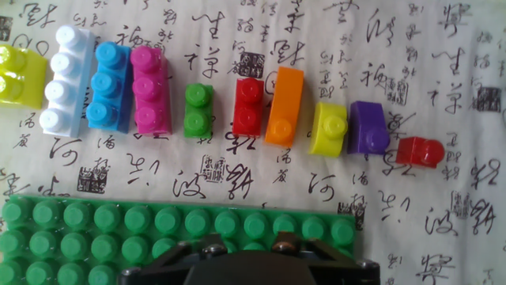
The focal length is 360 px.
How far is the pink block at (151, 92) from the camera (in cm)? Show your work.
Actual size ~ 9.2 cm
Edges: (148, 48), (154, 135)
Apparent size = sqrt((154 - 148)**2 + (135 - 48)**2) = 87 px
Depth = focal length * actual size / apparent size = 360 * 9.2 / 87 = 38.1 cm
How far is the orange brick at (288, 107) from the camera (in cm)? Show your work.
Actual size ~ 3.0 cm
Edges: (272, 104), (298, 109)
Apparent size = sqrt((298 - 272)**2 + (109 - 104)**2) = 26 px
Depth = focal length * actual size / apparent size = 360 * 3.0 / 26 = 41.5 cm
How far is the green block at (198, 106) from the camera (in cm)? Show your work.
Actual size ~ 6.0 cm
Edges: (197, 137), (199, 83)
Apparent size = sqrt((199 - 197)**2 + (137 - 83)**2) = 54 px
Depth = focal length * actual size / apparent size = 360 * 6.0 / 54 = 40.0 cm
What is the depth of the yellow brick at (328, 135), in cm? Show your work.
Actual size ~ 5.9 cm
Edges: (326, 155), (333, 104)
Apparent size = sqrt((333 - 326)**2 + (155 - 104)**2) = 51 px
Depth = focal length * actual size / apparent size = 360 * 5.9 / 51 = 41.6 cm
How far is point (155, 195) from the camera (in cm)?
42.0
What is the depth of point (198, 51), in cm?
44.0
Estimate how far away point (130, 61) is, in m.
0.40
